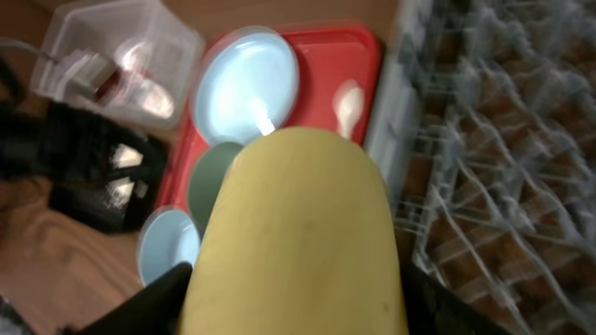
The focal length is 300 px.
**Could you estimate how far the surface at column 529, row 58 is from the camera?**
11 inches

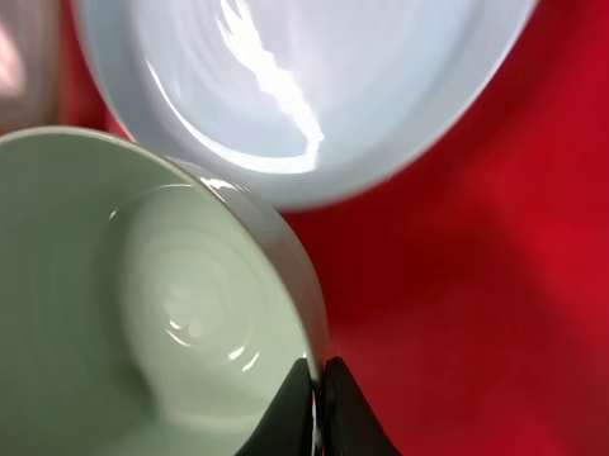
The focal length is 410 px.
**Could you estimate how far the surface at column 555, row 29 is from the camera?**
5 inches

